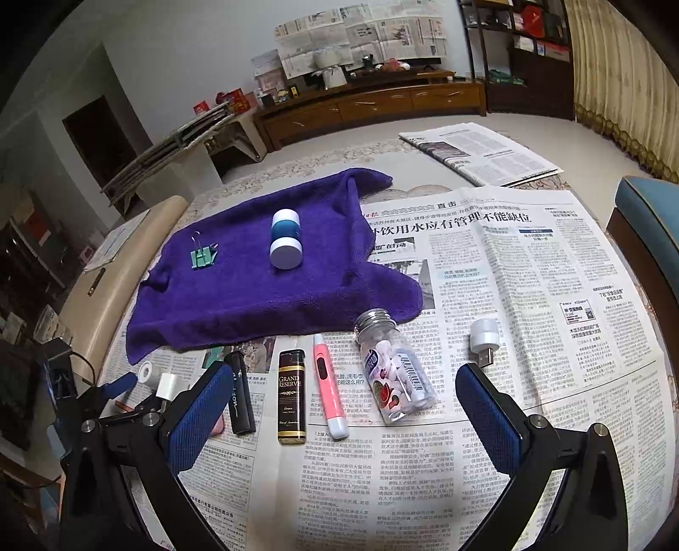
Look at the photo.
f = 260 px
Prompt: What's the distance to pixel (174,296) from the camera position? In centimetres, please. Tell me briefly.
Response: Pixel (174,296) sits 33.0 cm from the camera.

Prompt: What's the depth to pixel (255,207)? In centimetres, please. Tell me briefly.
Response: Seen from the camera, pixel (255,207) lies at a depth of 36.6 cm.

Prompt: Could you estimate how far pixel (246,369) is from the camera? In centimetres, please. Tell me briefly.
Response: The distance from the camera to pixel (246,369) is 22.8 cm.

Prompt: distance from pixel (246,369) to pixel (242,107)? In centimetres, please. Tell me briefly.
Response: Between pixel (246,369) and pixel (242,107), the distance is 229.6 cm.

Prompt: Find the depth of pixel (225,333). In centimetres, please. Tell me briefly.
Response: Pixel (225,333) lies at roughly 24.2 cm from the camera.

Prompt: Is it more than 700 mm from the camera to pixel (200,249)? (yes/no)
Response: no

